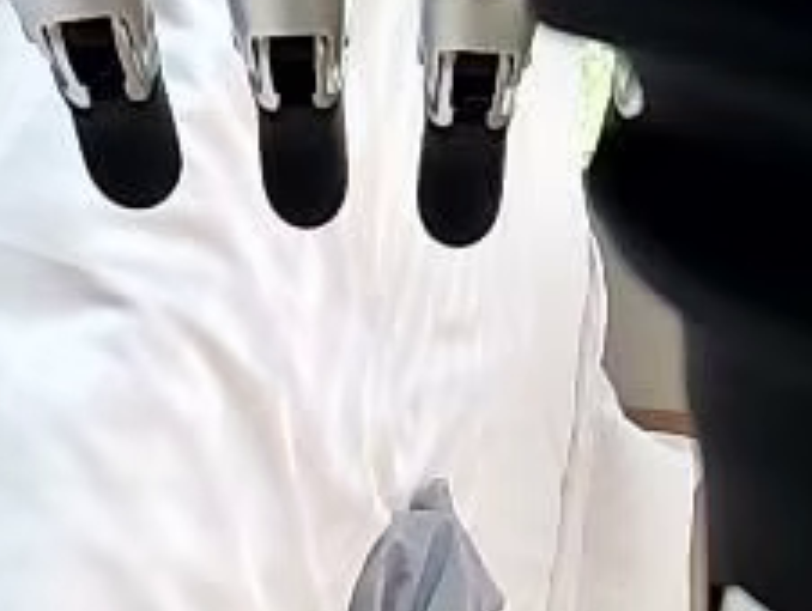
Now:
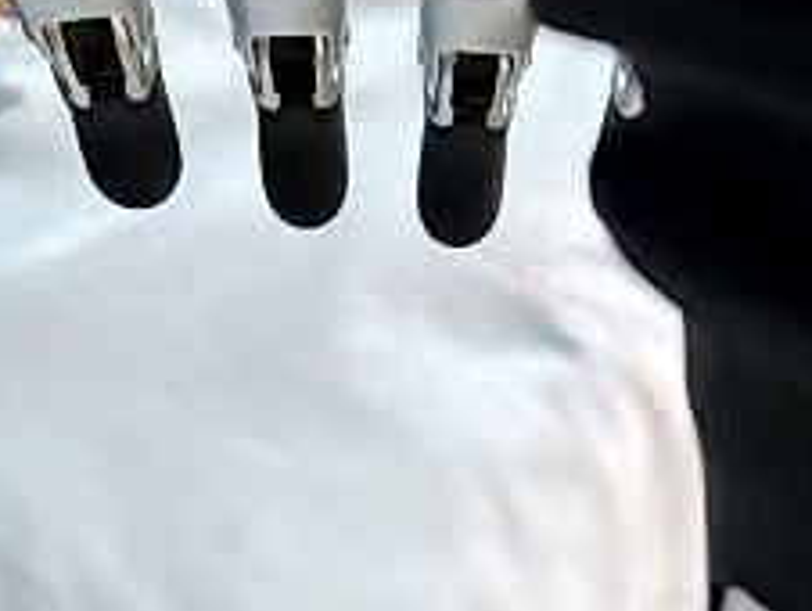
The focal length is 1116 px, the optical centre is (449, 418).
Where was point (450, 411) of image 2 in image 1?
[11, 384]
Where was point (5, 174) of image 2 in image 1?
out of view
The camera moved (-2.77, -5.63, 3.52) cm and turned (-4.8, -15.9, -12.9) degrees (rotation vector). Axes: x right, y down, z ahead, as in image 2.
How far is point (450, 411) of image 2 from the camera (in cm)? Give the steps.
Same point in image 1: (11, 384)
Lens distortion: small
Corrected for the turn = (11, 384) rotated by (4.8, 15.9, 12.9) degrees = (364, 237)
Parallax in y = 237 − 411 = -174 px
Pixels from centre = 237 − 418 = -181 px
Depth = (focal length × move down − pixels from centre × move ahead) ÷ parallax = (1116 × (-5.63) − (-181) × 3.52) ÷ (-174) = (-6283.08 − (-637.12)) ÷ (-174) = -5645.96 ÷ (-174) = 32.4 cm
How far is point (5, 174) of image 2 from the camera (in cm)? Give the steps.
Same point in image 1: out of view, so can't triangulate
Depth ≈ 34.0 cm
